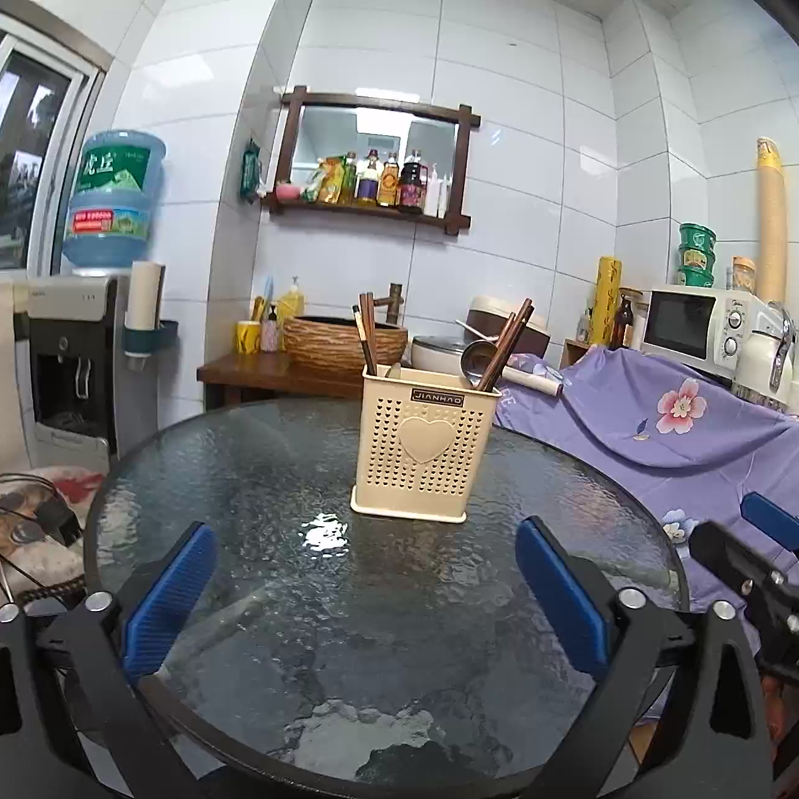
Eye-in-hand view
From the image, the width of the beige slotted plastic utensil caddy at 423,425 is estimated at 131 millimeters.
Between the beige slotted plastic utensil caddy at 423,425 and the purple cloth at 659,428, the one that lies farther from the camera is the purple cloth.
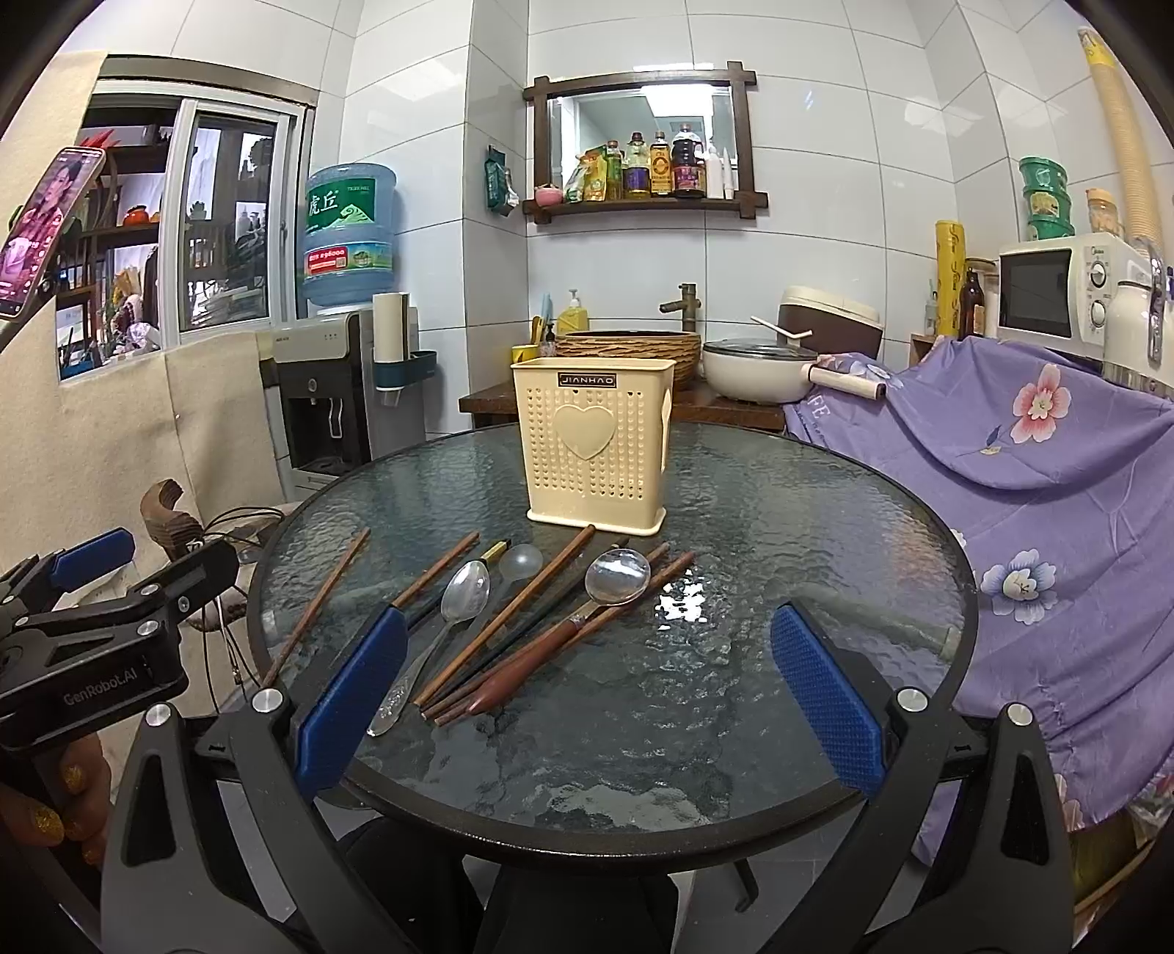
From the image, the width of the cream perforated utensil holder at 593,415 is estimated at 136 millimeters.
Between the metal spoon at 467,594 and the cream perforated utensil holder at 593,415, the one that lies farther from the camera is the cream perforated utensil holder.
